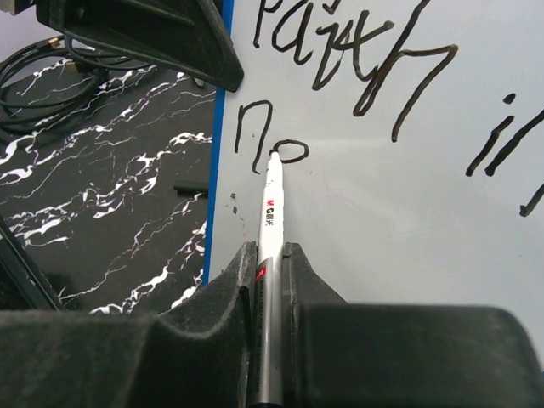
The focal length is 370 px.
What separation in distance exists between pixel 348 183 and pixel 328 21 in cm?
7.3

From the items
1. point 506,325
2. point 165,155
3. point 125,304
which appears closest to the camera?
point 506,325

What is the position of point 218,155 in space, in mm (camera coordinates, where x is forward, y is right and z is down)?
(229, -33, -29)

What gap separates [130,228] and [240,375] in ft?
1.176

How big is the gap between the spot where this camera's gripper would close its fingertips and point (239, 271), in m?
0.041

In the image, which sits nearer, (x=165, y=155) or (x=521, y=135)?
(x=521, y=135)

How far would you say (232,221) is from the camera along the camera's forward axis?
25.0 centimetres

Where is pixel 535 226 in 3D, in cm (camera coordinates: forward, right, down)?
(14.0, 10.5, 0.9)

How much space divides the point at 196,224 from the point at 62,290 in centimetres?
14.1

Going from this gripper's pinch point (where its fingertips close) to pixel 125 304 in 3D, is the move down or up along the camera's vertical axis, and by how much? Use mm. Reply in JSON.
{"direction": "down", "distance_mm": 76}

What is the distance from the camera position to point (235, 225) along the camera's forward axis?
0.250 metres

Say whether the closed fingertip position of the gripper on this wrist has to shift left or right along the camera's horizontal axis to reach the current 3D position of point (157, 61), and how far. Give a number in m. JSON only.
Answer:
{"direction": "left", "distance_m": 0.054}

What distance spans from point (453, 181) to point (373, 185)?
1.43 inches

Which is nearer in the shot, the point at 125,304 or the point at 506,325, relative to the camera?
the point at 506,325

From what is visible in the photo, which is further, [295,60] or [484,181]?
[295,60]

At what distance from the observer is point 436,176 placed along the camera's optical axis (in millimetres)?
155

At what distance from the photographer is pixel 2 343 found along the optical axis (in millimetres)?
33

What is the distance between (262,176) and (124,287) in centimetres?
22.3

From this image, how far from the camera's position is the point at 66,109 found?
1.581 feet

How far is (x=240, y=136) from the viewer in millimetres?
210

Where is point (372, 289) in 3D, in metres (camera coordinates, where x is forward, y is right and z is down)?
(0.206, 0.057, 0.049)

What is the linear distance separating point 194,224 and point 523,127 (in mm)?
326

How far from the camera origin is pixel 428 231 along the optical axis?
0.555 ft

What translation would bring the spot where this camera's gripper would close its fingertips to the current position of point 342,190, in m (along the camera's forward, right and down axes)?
(0.038, 0.036, -0.026)

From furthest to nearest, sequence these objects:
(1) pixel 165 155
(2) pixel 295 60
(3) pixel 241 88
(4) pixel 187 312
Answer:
(1) pixel 165 155
(3) pixel 241 88
(2) pixel 295 60
(4) pixel 187 312

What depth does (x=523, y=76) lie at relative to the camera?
12.0cm

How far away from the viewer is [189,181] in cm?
42.2
